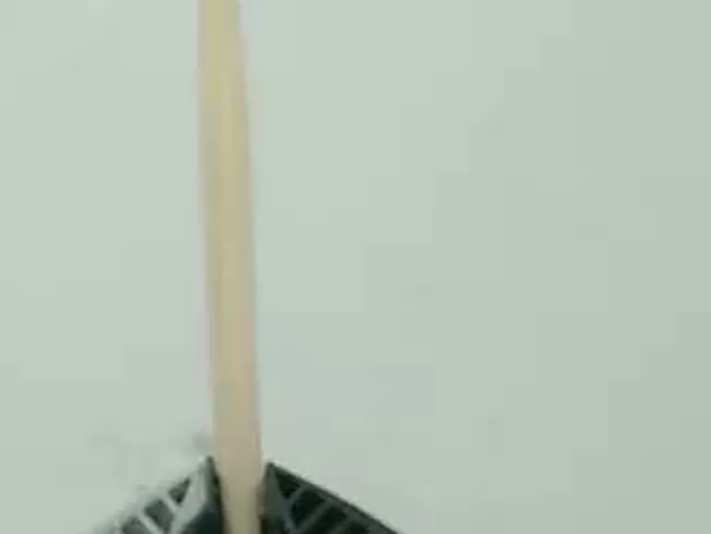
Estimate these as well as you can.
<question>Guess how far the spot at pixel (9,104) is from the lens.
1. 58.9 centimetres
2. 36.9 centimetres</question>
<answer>2. 36.9 centimetres</answer>
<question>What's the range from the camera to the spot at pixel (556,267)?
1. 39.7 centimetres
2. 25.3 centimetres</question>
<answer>1. 39.7 centimetres</answer>
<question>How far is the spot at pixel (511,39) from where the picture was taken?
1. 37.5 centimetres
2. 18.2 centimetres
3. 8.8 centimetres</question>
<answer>1. 37.5 centimetres</answer>
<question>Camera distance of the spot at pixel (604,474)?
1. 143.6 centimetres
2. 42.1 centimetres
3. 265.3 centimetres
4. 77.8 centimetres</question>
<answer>2. 42.1 centimetres</answer>
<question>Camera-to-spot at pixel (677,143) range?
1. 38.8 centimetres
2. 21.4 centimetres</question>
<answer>1. 38.8 centimetres</answer>
